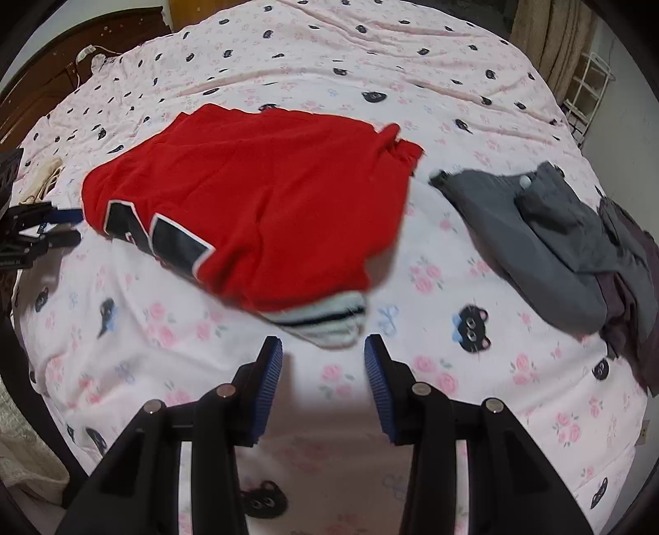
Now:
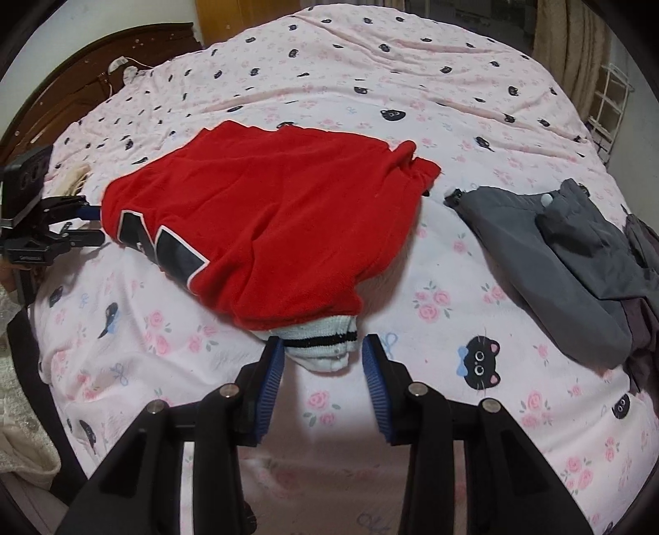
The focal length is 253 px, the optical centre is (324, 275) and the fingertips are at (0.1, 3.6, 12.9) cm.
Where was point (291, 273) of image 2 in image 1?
[302, 254]
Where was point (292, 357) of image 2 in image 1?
[304, 336]
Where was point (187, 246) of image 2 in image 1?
[188, 233]
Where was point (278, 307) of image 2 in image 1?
[293, 287]
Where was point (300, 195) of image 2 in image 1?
[293, 179]
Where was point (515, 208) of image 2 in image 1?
[497, 190]
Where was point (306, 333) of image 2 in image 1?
[319, 310]
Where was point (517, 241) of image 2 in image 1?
[500, 220]
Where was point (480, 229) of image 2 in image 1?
[464, 208]
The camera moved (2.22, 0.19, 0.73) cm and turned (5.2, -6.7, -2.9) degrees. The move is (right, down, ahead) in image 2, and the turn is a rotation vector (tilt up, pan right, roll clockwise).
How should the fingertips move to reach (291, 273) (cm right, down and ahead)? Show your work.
Match in image 1: (302, 254)
Lens distortion: small
With the camera's turn undone = (302, 254) rotated by (-5.2, 6.7, 2.9) degrees = (332, 277)
Shift in x = 332 − 291 = 41 px
Pixels from centre = 332 − 324 = 8 px
Depth = (focal length × move right − pixels from centre × move ahead) ÷ shift = (253 × 2.22 − 8 × 0.73) ÷ 41 = (561.66 − 5.84) ÷ 41 = 555.82 ÷ 41 = 13.6 cm
Right of the camera = (x − centre x) × depth ÷ focal length = (291 − 324) × 13.6 ÷ 253 = -1.8 cm
Down from the camera = (y − centre y) × depth ÷ focal length = (273 − 275) × 13.6 ÷ 253 = -0.1 cm
From the fingertips = (right, down, depth) − fingertips = (-1.8, -0.1, 13.6) − (0.1, 3.6, 12.9) = (-1.9, -3.7, 0.7) cm
Would closing now pinch that exact spot? no
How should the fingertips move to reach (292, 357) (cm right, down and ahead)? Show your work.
Match in image 1: (304, 336)
Lens distortion: small
With the camera's turn undone = (304, 336) rotated by (-5.2, 6.7, 2.9) degrees = (330, 360)
Shift in x = 330 − 292 = 38 px
Pixels from centre = 330 − 324 = 6 px
Depth = (focal length × move right − pixels from centre × move ahead) ÷ shift = (253 × 2.22 − 6 × 0.73) ÷ 38 = (561.66 − 4.38) ÷ 38 = 557.28 ÷ 38 = 14.7 cm
Right of the camera ≈ -2.0 cm
Down from the camera ≈ 5.0 cm
From the fingertips = (right, down, depth) − fingertips = (-2.0, 5.0, 14.7) − (0.1, 3.6, 12.9) = (-2.1, 1.4, 1.8) cm
Would closing now pinch that exact spot? maybe
